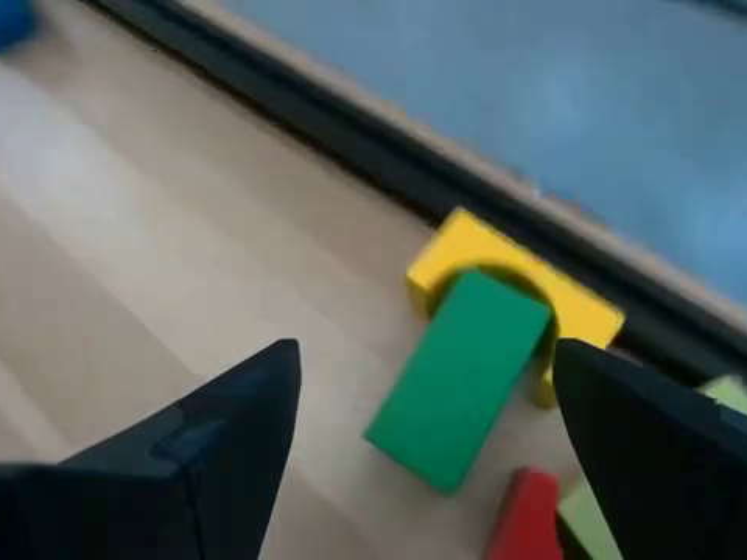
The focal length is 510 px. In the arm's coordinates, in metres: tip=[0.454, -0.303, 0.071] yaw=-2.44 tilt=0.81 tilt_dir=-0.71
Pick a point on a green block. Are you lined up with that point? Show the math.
Green block: at (438, 413)
Going straight down, the gripper lands at: (437, 397)
Error right in the picture ≈ 0.000 m
Error up in the picture ≈ -0.004 m
Picture right, in the arm's axes = (cos(yaw), sin(yaw)) = (cos(-2.44), sin(-2.44)) = (-0.764, -0.645)
Picture up, in the arm's axes = (-sin(yaw), cos(yaw)) = (0.645, -0.764)
Move = error right × picture right + error up × picture up = 0.000 × (-0.764, -0.645) + (-0.004) × (0.645, -0.764) = (-0.003, 0.003) m
Target = tip + move = (0.454, -0.303) + (-0.003, 0.003) = (0.451, -0.300) m
Distance to move = √((-0.003)² + 0.003²) = 0.004 m
Lined up (within 0.02 m)? 0.004 < 0.02, so yes
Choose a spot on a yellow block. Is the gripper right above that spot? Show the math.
Yellow block: at (469, 246)
Going straight down, the gripper lands at: (437, 397)
Error right in the picture ≈ 0.012 m
Error up in the picture ≈ 0.047 m
Picture right, in the arm's axes = (cos(yaw), sin(yaw)) = (cos(-2.44), sin(-2.44)) = (-0.764, -0.645)
Picture up, in the arm's axes = (-sin(yaw), cos(yaw)) = (0.645, -0.764)
Move = error right × picture right + error up × picture up = 0.012 × (-0.764, -0.645) + 0.047 × (0.645, -0.764) = (0.021, -0.044) m
Target = tip + move = (0.454, -0.303) + (0.021, -0.044) = (0.475, -0.347) m
Distance to move = √(0.021² + (-0.044)²) = 0.049 m
Lined up (within 0.02 m)? 0.049 ≥ 0.02, so no
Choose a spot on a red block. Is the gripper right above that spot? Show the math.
Red block: at (525, 535)
Going straight down, the gripper lands at: (437, 397)
Error right in the picture ≈ 0.021 m
Error up in the picture ≈ -0.036 m
Picture right, in the arm's axes = (cos(yaw), sin(yaw)) = (cos(-2.44), sin(-2.44)) = (-0.764, -0.645)
Picture up, in the arm's axes = (-sin(yaw), cos(yaw)) = (0.645, -0.764)
Move = error right × picture right + error up × picture up = 0.021 × (-0.764, -0.645) + (-0.036) × (0.645, -0.764) = (-0.039, 0.014) m
Target = tip + move = (0.454, -0.303) + (-0.039, 0.014) = (0.415, -0.289) m
Distance to move = √((-0.039)² + 0.014²) = 0.041 m
Lined up (within 0.02 m)? 0.041 ≥ 0.02, so no
